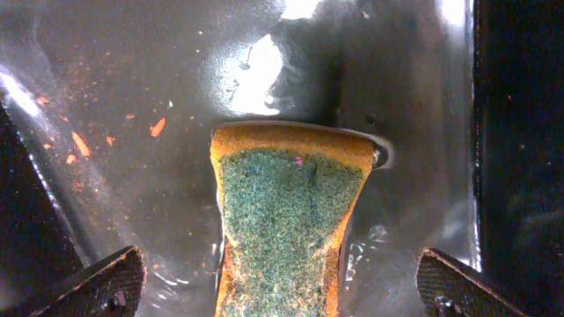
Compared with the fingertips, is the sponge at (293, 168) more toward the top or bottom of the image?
top
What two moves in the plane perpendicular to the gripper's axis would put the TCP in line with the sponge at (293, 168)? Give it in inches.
right 0.2, up 1.2
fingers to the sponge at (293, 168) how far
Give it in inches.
1.3
